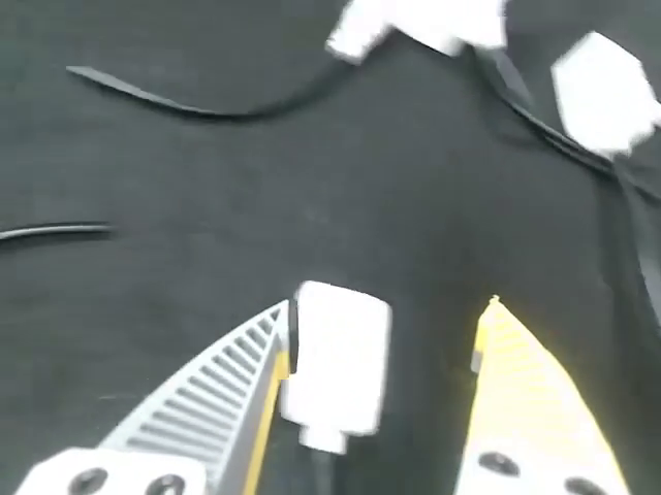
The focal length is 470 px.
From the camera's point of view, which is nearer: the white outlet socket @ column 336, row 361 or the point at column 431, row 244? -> white outlet socket @ column 336, row 361
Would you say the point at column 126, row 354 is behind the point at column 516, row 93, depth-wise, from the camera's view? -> No.
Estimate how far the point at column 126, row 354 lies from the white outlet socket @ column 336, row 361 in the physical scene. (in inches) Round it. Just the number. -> 3
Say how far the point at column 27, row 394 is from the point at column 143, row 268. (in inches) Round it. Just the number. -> 2
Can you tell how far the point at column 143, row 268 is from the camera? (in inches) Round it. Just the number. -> 7
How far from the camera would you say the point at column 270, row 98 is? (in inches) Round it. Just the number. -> 9
